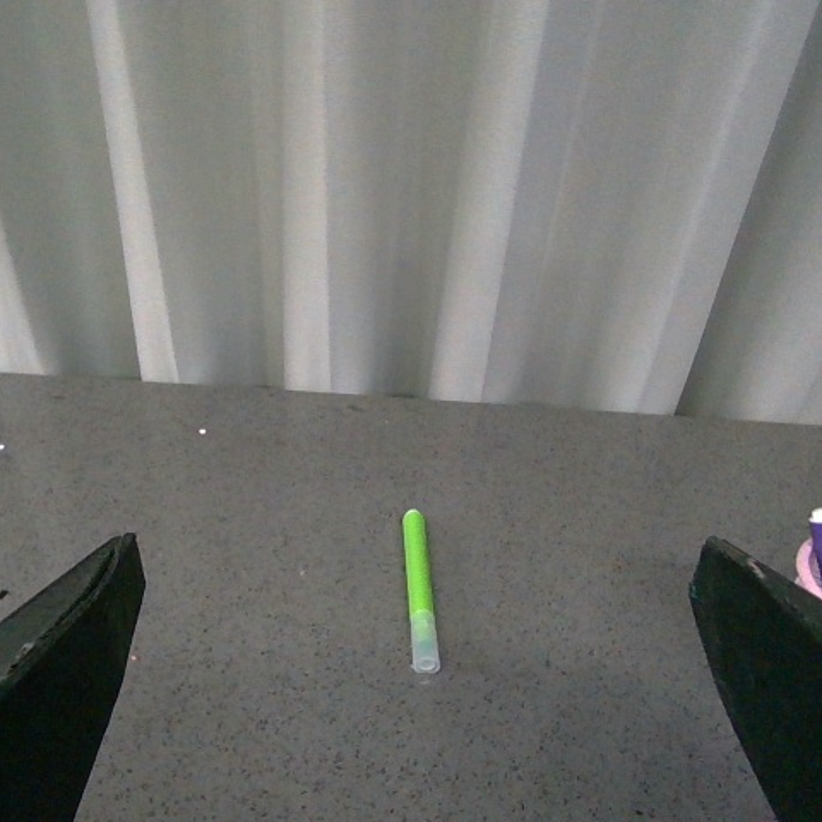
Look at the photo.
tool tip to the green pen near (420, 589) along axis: 25 centimeters
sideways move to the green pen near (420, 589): 4 centimeters to the right
